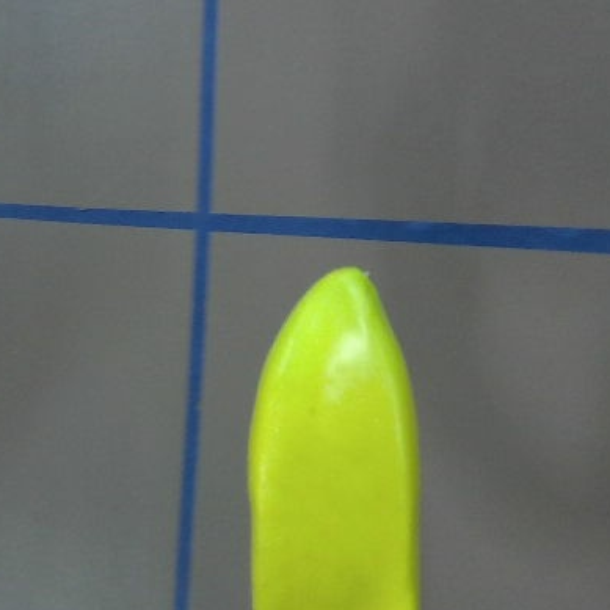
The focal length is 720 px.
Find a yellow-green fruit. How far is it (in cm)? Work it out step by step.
Position in the image: (334, 464)
Edges: (249, 468), (417, 465)
Apparent size = √((417 − 249)² + (468 − 465)²) = 168 px
Real size ≈ 3.3 cm
Distance = focal length × real size / apparent size = 720 × 3.3 / 168 = 14.1 cm
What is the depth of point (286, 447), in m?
0.142
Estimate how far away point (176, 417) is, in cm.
41.5
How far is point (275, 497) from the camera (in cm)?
14.0
